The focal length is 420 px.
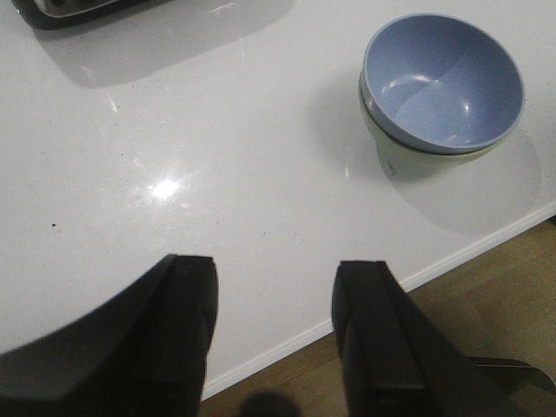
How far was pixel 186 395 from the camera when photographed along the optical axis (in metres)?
0.078

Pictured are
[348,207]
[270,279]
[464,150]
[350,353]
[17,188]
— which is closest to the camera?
[350,353]

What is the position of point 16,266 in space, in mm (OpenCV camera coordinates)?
(-229, 67, 375)

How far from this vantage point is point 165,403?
0.078 metres

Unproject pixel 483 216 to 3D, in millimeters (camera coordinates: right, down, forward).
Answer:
(176, 24, 368)

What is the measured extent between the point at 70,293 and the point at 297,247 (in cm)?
19.5

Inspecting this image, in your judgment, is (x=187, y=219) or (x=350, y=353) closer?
(x=350, y=353)

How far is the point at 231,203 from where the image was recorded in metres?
0.389

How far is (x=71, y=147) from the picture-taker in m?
0.428

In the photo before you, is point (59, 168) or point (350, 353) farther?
point (59, 168)

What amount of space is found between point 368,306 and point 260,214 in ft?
0.955

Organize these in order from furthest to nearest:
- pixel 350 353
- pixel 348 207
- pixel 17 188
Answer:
1. pixel 17 188
2. pixel 348 207
3. pixel 350 353

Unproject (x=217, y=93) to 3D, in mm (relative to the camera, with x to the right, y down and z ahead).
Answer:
(-64, -100, 446)

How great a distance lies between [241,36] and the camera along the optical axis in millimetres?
480

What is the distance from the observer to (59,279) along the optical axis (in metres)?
0.367

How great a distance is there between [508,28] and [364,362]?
0.491 m

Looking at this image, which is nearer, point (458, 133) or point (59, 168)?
point (458, 133)

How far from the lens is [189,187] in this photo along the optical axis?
15.72 inches

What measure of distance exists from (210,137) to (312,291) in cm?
18.0

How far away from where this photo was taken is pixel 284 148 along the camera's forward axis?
16.16 inches

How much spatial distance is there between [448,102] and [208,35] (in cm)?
26.9

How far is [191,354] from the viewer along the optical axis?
0.082 metres

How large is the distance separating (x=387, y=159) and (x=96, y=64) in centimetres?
33.2
